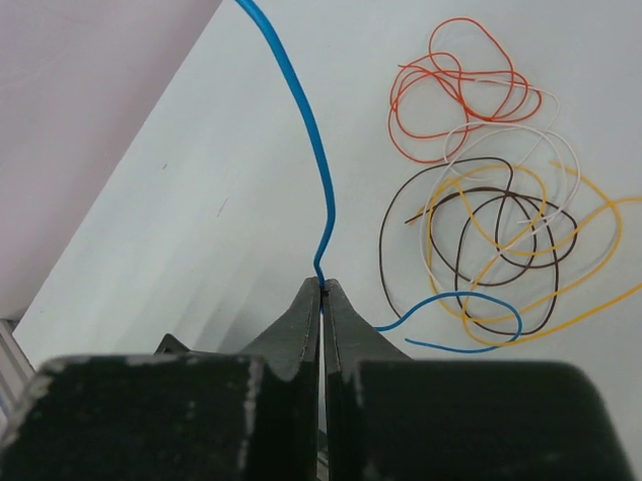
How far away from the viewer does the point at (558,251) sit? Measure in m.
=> ~0.296 m
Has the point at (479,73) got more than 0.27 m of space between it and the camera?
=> yes
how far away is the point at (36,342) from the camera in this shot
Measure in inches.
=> ~21.6 in
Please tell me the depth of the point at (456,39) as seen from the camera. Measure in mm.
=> ~403 mm
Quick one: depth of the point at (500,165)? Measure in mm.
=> ~339 mm
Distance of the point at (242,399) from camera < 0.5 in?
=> no
